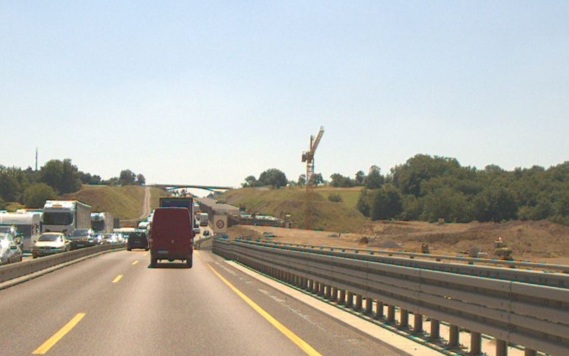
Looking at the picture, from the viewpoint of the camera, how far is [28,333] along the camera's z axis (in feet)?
51.5

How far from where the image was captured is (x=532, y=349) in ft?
37.4

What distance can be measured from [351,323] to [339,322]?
0.70m

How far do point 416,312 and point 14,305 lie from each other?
9277mm

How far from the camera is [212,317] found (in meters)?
19.6

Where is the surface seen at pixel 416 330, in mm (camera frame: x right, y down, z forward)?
(2071, 2294, 16380)

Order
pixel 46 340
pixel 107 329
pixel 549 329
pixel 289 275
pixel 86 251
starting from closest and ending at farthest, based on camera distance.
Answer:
pixel 549 329
pixel 46 340
pixel 107 329
pixel 289 275
pixel 86 251

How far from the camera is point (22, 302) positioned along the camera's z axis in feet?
73.6

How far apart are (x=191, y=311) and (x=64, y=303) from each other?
3676mm

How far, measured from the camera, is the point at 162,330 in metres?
16.7

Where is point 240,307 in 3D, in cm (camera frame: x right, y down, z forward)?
(-94, 266, 2208)

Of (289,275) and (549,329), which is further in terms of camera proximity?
(289,275)

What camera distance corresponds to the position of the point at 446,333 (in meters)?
16.1

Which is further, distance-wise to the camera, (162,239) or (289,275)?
(162,239)

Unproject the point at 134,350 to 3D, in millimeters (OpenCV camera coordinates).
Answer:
(-2012, 2213, 13702)

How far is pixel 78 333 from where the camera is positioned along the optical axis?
15871mm

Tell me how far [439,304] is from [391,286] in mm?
2884

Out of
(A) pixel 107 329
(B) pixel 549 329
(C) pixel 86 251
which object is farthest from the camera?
(C) pixel 86 251

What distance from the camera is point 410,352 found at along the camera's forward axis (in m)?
13.7

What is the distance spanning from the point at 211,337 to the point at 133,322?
2.85m

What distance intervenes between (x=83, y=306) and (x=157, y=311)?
2.14 m

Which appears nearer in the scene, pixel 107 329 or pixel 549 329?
pixel 549 329

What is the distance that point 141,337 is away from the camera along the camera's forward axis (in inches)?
611
